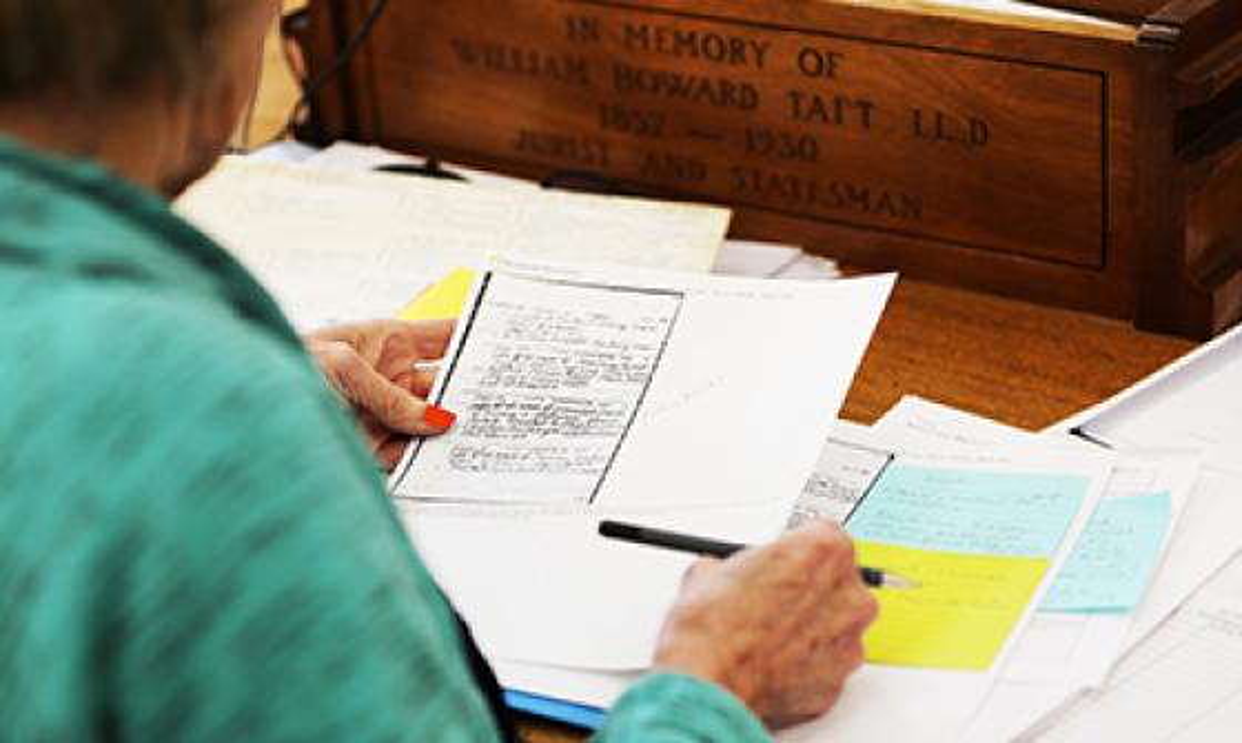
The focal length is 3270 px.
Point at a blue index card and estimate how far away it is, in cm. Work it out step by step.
Position in the image: (970, 511)
Endpoints: (854, 513), (1081, 506)
Span in pixels = sqrt((1081 - 854)^2 + (513 - 506)^2) = 227 px
True span ≈ 9.6 cm
Depth = focal length * true span / span in pixels = 3270 * 9.6 / 227 = 138.3 cm
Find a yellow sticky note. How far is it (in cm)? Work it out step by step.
Position in the image: (948, 606)
Endpoints: (868, 630), (1039, 584)
Span in pixels = sqrt((1039 - 868)^2 + (630 - 584)^2) = 177 px
True span ≈ 7.2 cm
Depth = focal length * true span / span in pixels = 3270 * 7.2 / 177 = 133.0 cm
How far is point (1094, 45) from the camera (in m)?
1.538
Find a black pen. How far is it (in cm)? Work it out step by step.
Position in the image: (721, 548)
Endpoints: (599, 526), (917, 584)
Span in pixels = sqrt((917 - 599)^2 + (584 - 526)^2) = 323 px
True span ≈ 13.4 cm
Depth = focal length * true span / span in pixels = 3270 * 13.4 / 323 = 135.7 cm
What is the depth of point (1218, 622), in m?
1.331
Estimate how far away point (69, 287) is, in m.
0.941
